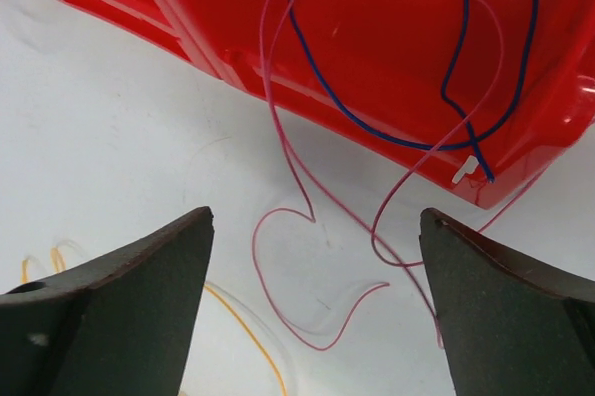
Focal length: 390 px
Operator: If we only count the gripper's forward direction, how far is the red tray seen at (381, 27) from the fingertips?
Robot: approximately 6.9 centimeters
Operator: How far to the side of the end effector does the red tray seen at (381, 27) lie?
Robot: right 2.8 centimeters
